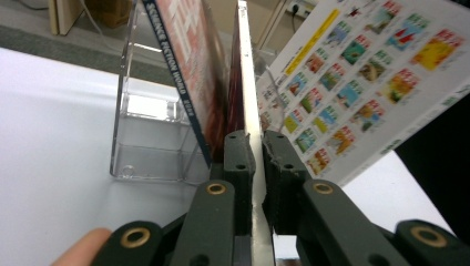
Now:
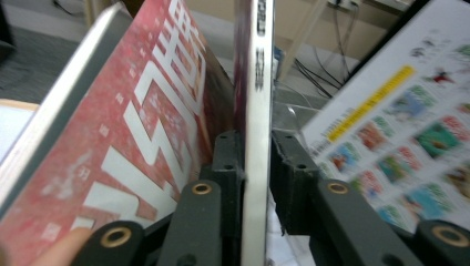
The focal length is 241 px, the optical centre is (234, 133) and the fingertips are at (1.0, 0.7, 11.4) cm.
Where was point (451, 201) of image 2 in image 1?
[362, 86]
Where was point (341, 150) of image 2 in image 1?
[296, 79]
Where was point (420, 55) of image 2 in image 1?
[343, 1]
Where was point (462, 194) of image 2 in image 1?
[368, 79]
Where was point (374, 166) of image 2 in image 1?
[317, 83]
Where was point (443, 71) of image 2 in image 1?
[356, 8]
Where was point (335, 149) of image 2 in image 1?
[291, 79]
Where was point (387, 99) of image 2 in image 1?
[324, 34]
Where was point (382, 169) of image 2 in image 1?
[323, 83]
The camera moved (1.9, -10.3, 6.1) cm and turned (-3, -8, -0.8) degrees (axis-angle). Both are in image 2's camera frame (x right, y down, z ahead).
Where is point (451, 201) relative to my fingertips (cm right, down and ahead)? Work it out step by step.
Same point in image 1: (362, 86)
Lens distortion: small
With the camera's turn undone = (362, 86) rotated by (3, 8, 0.8) degrees = (412, 70)
Parallax in y = 70 − 201 = -131 px
Pixels from centre = 70 − 133 = -63 px
Depth = (focal length × move down − pixels from centre × move ahead) / parallax = (241 × (-10.3) − (-63) × 6.1) / (-131) = (-2482.3 − (-384.3)) / (-131) = -2098 / (-131) = 16.0 cm
Right of the camera ≈ 14.6 cm
Down from the camera ≈ 4.6 cm
From the fingertips = (right, down, depth) − fingertips = (14.6, 4.6, 16.0) − (1.0, 0.7, 11.4) = (13.6, 3.9, 4.6) cm
Between the fingers? no
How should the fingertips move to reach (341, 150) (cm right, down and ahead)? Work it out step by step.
Same point in image 1: (296, 79)
Lens distortion: small
With the camera's turn undone = (296, 79) rotated by (3, 8, 0.8) degrees = (336, 64)
Parallax in y = 64 − 150 = -86 px
Pixels from centre = 64 − 133 = -69 px
Depth = (focal length × move down − pixels from centre × move ahead) / parallax = (241 × (-10.3) − (-69) × 6.1) / (-86) = (-2482.3 − (-420.9)) / (-86) = -2061.4 / (-86) = 24.0 cm
Right of the camera = (x − centre x) × depth / focal length = (341 − 234) × 24.0 / 241 = 10.7 cm
Down from the camera = (y − centre y) × depth / focal length = (150 − 133) × 24.0 / 241 = 1.7 cm
From the fingertips = (right, down, depth) − fingertips = (10.7, 1.7, 24.0) − (1.0, 0.7, 11.4) = (9.7, 1.0, 12.6) cm
Between the fingers? no
